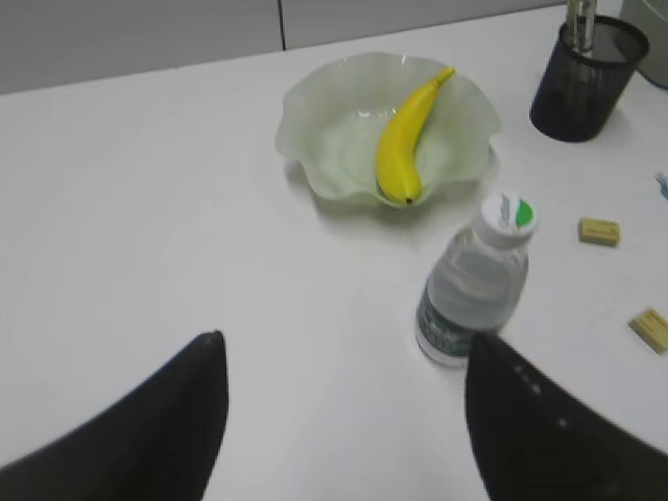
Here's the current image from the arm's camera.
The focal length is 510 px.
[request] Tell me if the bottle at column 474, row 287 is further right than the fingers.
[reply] yes
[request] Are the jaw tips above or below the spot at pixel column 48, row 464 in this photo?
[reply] The jaw tips appear above the spot at pixel column 48, row 464 in the photo.
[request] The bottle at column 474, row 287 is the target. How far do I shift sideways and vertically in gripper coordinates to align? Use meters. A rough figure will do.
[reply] The gripper should go 0.08m to the right and 0.07m down.
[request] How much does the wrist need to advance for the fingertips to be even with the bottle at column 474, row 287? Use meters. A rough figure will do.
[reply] Roughly 0.18m ahead of the tips.
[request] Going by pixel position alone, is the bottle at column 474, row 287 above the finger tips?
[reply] Yes.
